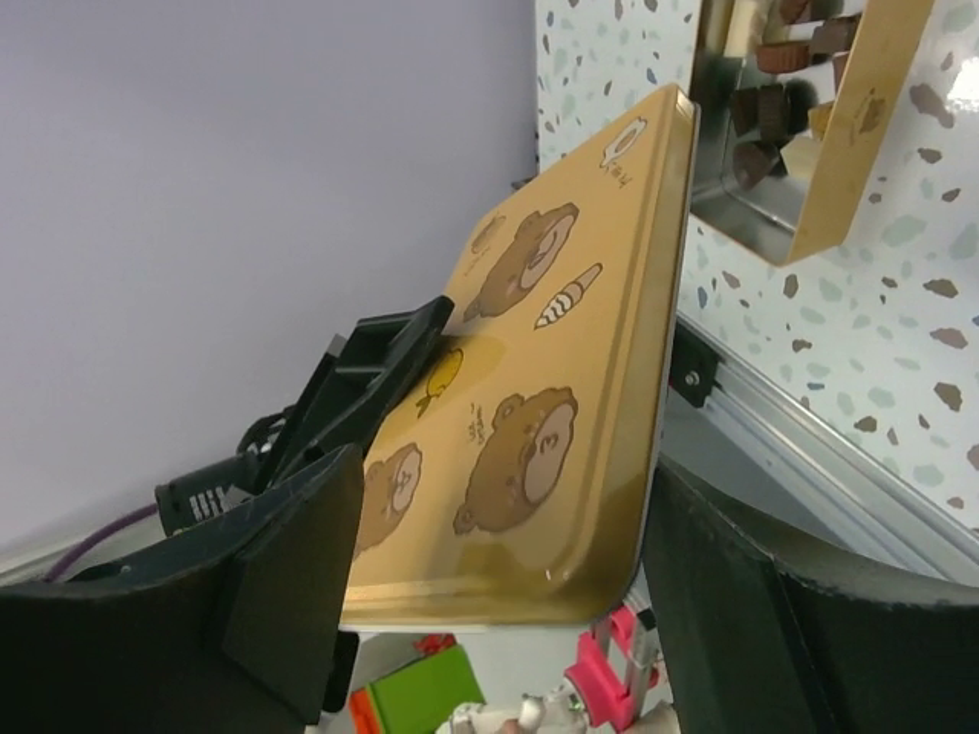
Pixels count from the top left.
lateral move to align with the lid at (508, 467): 0.3 cm to the right
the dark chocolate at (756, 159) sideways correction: 17.4 cm to the right
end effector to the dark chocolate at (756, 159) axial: 29.2 cm
